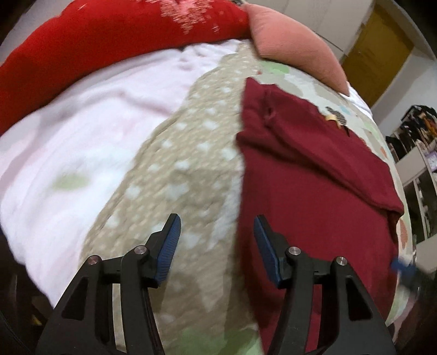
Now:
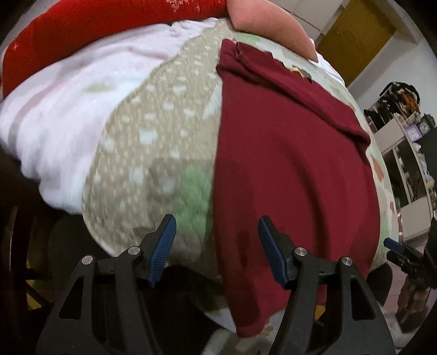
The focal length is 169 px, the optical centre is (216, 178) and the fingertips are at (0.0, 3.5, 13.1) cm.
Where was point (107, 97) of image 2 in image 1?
[77, 206]
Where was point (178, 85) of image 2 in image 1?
[176, 182]
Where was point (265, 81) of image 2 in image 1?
[302, 158]
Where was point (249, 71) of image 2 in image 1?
[282, 143]
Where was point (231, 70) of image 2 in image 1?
[258, 145]
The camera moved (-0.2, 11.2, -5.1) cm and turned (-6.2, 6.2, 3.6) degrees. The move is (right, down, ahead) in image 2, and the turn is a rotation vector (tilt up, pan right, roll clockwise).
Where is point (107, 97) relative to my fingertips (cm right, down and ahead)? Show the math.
Same point in image 1: (77, 206)
Lens distortion: too large to triangulate
Depth by eye ≈ 14.6 cm
Right of the camera ≈ -12.3 cm
Down from the camera ≈ -9.2 cm
From the fingertips = (right, down, depth) - fingertips = (-12.3, -9.2, 14.6) - (0.0, 3.5, 13.1) = (-12.3, -12.7, 1.5) cm
Is that point where the fingertips would close? no
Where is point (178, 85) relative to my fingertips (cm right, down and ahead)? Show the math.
Same point in image 1: (176, 182)
Lens distortion: too large to triangulate
Depth by eye ≈ 19.3 cm
Right of the camera ≈ -4.9 cm
Down from the camera ≈ -12.2 cm
From the fingertips = (right, down, depth) - fingertips = (-4.9, -12.2, 19.3) - (0.0, 3.5, 13.1) = (-4.9, -15.7, 6.2) cm
Is that point where the fingertips would close? no
